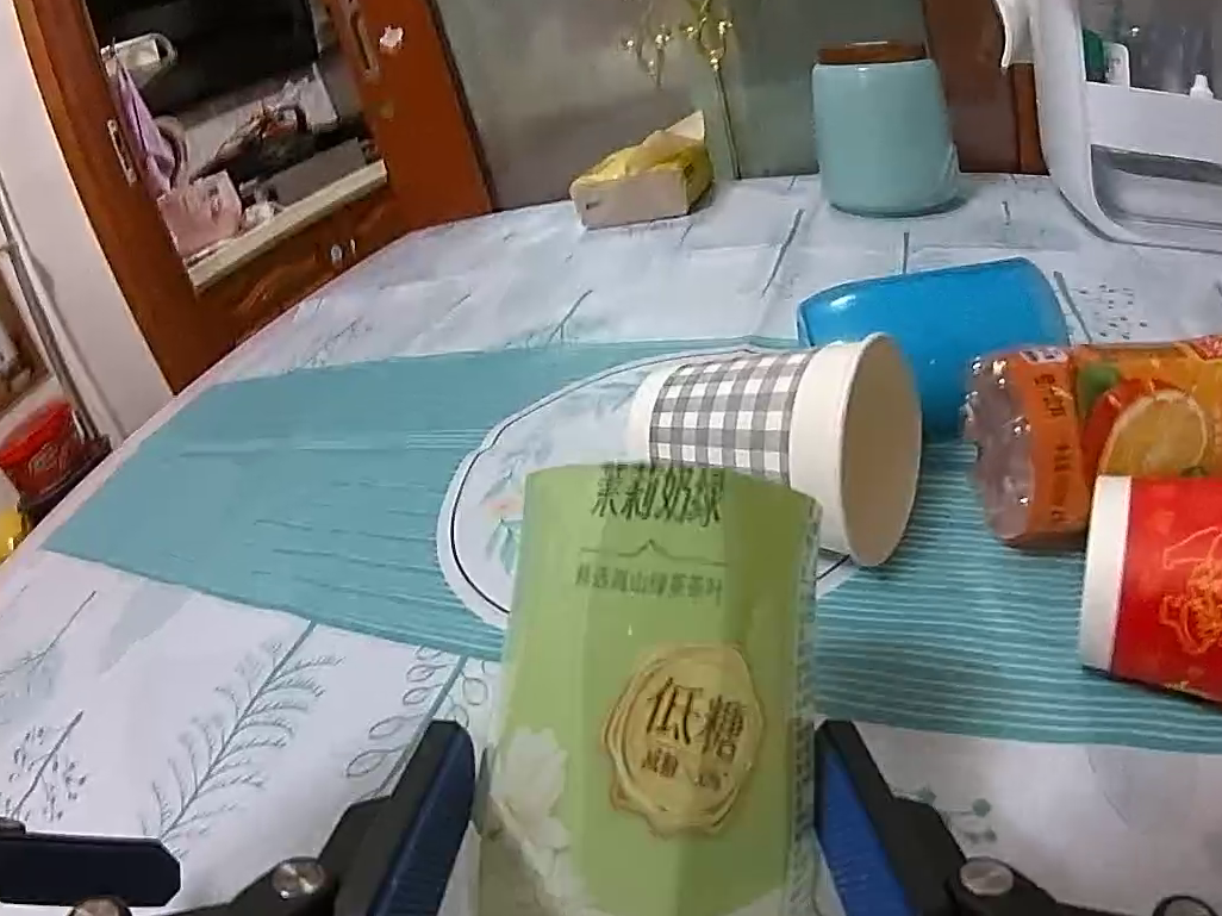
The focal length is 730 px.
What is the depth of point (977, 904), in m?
0.07
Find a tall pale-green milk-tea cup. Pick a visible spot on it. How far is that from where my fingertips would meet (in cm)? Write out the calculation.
Where the fingertips would meet: at (646, 747), depth ≈ 12.9 cm
Tall pale-green milk-tea cup: at (647, 857), depth ≈ 9.2 cm
Forward = object depth - fingertip depth = 9.2 - 12.9 = -3.7 cm
Right of the fingertips ≈ 0.0 cm
Down from the fingertips ≈ 0.5 cm
Total distance = √(forward² + right² + down²) = √((-3.7)² + 0.0² + 0.5²) = 3.7 cm
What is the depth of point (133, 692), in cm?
27.0
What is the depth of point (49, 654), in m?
0.31
